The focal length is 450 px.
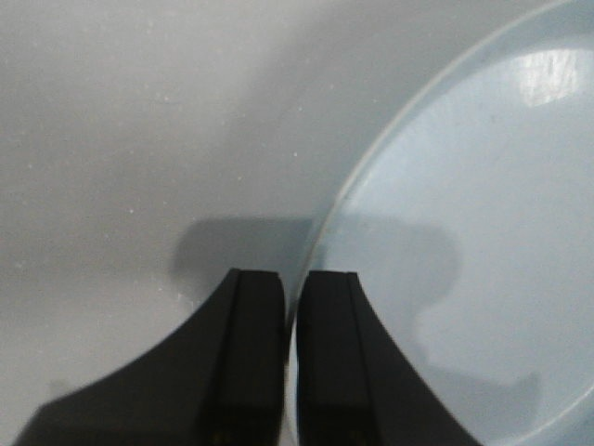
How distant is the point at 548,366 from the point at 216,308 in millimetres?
148

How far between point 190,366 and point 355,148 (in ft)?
0.280

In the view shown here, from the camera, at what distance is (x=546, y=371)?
0.179m

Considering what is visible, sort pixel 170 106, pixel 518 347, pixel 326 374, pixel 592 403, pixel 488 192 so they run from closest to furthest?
1. pixel 326 374
2. pixel 170 106
3. pixel 488 192
4. pixel 518 347
5. pixel 592 403

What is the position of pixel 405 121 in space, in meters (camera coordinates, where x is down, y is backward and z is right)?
(-0.023, -0.132, 0.031)

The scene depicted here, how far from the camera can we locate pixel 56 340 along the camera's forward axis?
5.28 inches

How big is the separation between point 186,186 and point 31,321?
2.29 inches

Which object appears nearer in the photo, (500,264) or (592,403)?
(500,264)

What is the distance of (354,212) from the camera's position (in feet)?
0.432

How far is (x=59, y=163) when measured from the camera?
0.392 feet

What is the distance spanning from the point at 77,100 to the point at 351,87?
7.3 centimetres

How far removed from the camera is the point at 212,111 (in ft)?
0.411

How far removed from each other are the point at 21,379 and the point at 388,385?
116 millimetres

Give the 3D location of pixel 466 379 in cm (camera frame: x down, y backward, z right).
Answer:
(6.4, -16.7, 6.1)

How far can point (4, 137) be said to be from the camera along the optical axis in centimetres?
11.4

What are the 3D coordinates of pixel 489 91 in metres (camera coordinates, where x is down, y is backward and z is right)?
(-0.032, -0.134, 0.056)

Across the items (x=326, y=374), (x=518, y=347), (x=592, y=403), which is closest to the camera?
(x=326, y=374)

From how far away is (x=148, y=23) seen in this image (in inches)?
4.50

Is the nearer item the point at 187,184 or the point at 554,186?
the point at 187,184

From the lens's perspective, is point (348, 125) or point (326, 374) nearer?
point (326, 374)

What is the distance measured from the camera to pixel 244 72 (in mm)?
124

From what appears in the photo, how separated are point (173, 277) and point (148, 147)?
0.131 feet

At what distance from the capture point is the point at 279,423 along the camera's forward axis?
0.236 feet
